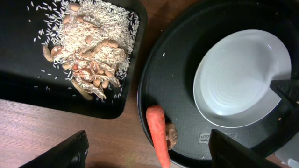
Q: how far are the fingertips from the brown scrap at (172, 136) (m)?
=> 0.201 meters
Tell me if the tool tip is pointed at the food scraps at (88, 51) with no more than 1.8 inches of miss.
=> no
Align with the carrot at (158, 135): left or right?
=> right
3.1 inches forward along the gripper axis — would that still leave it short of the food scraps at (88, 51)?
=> yes
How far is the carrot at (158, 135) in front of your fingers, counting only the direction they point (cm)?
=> 13.1 centimeters
